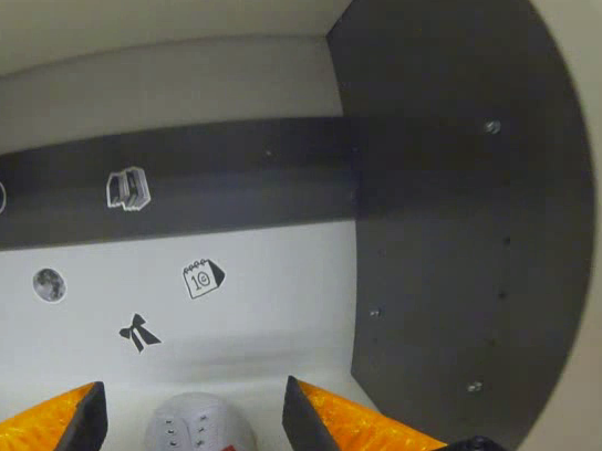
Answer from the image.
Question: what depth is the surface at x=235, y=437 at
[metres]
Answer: 0.228 m

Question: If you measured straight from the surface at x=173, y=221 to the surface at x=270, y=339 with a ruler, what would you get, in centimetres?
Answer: 17.3 cm

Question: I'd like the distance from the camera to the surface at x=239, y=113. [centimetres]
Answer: 32.4 cm

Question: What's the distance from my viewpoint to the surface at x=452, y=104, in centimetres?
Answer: 18.8 cm

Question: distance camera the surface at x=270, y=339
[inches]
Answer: 14.0 in

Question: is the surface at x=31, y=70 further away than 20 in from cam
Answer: No

